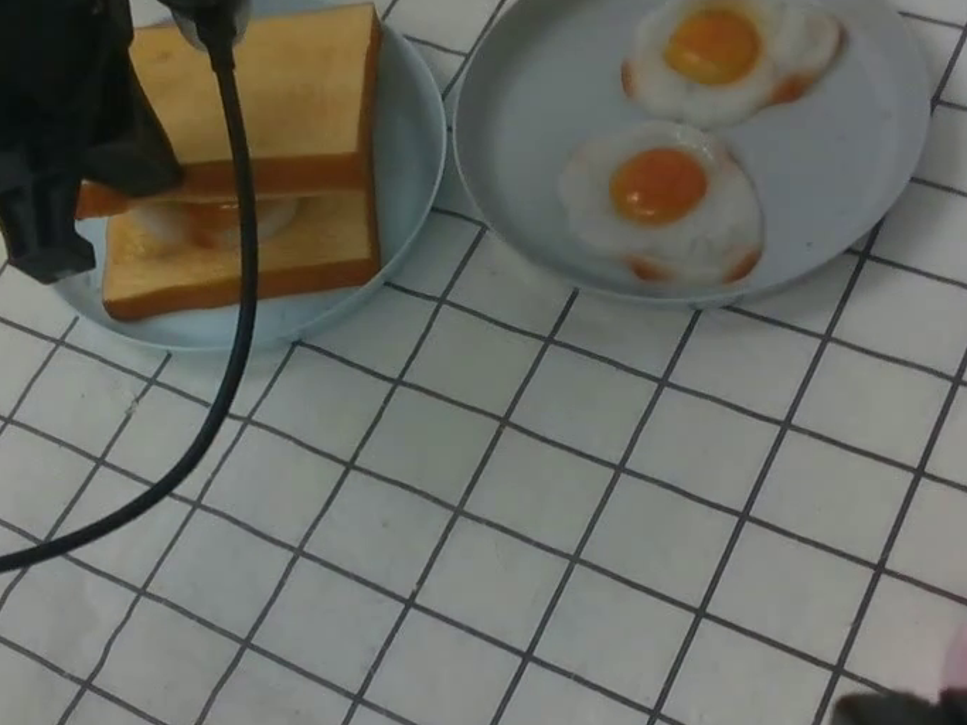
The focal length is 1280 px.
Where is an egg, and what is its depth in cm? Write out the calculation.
Pixel: (738, 44)
Endpoints: (625, 90), (831, 15)
Span in the image = sqrt((831 - 625)^2 + (90 - 15)^2) = 219 px
Actual span: about 9.0 cm
Distance = focal length * actual span / span in the image = 1280 * 9.0 / 219 = 52.6 cm
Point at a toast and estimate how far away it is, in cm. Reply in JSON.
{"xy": [322, 254], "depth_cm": 51.9}
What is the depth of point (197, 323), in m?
0.538
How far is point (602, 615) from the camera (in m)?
0.453
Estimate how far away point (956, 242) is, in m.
0.490
